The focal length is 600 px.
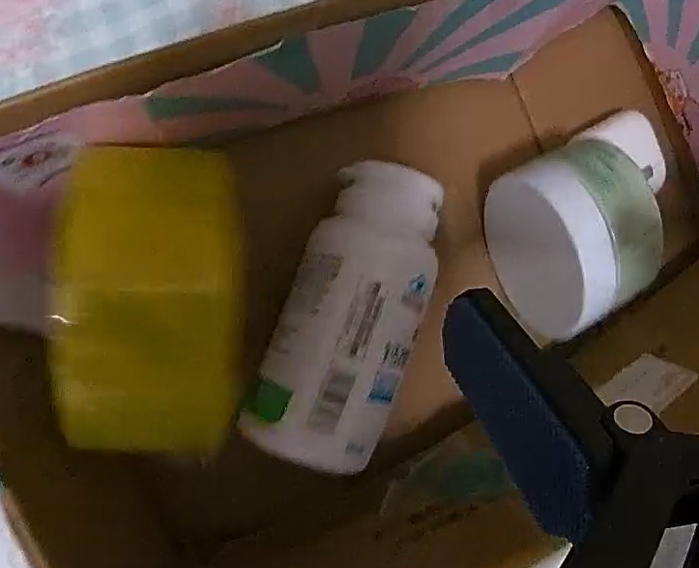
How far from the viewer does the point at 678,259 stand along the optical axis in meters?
0.29

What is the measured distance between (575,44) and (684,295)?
0.458 ft

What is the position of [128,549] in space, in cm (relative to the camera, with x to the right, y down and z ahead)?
(-6.8, 9.6, 18.3)

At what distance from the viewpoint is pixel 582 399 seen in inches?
3.58

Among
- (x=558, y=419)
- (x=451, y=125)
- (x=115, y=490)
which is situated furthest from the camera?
(x=451, y=125)

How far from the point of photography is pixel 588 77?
11.21 inches

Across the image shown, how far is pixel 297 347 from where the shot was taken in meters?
0.20

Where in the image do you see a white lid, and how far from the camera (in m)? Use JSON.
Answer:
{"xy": [572, 244], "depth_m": 0.217}

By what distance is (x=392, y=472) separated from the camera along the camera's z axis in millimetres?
250

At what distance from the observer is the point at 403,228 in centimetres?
21.9

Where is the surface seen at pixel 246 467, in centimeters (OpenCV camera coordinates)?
(-3.9, 7.9, 24.2)

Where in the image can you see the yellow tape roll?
(143, 298)

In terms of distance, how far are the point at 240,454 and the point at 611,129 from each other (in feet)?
0.72

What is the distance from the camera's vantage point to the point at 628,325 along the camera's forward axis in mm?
262

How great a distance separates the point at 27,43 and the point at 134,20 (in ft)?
0.17

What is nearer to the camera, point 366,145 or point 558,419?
point 558,419

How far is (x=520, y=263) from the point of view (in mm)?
249
